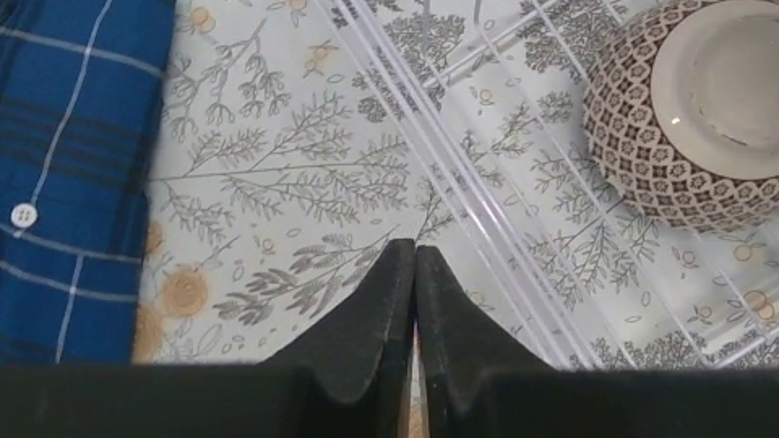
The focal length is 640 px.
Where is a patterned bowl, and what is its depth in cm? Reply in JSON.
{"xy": [716, 98], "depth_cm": 24.7}
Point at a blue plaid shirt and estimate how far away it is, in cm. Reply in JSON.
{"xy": [41, 54], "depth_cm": 35.8}
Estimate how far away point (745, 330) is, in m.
0.316
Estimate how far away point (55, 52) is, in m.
0.357
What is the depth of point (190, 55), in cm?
37.6
